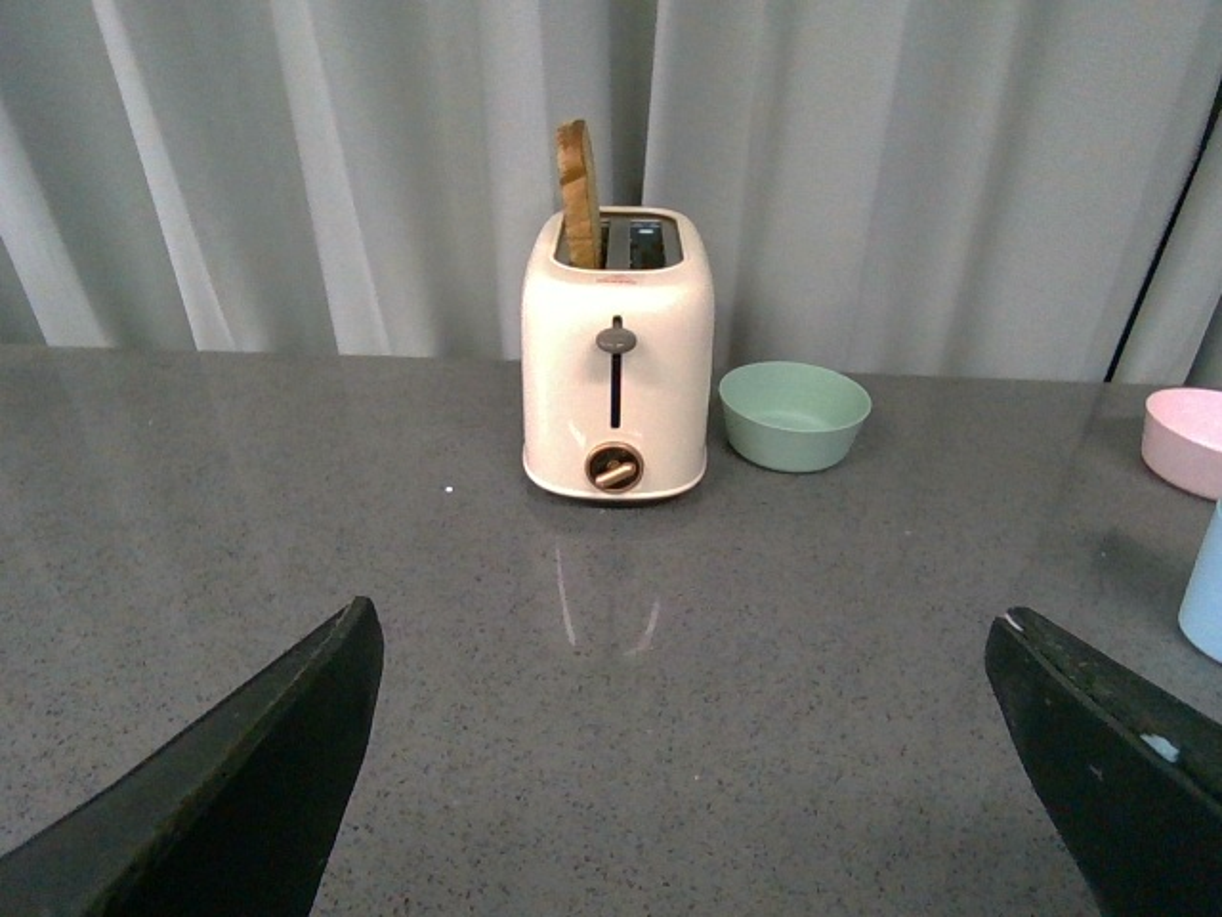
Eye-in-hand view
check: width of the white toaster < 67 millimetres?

No

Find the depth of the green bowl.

662 millimetres.

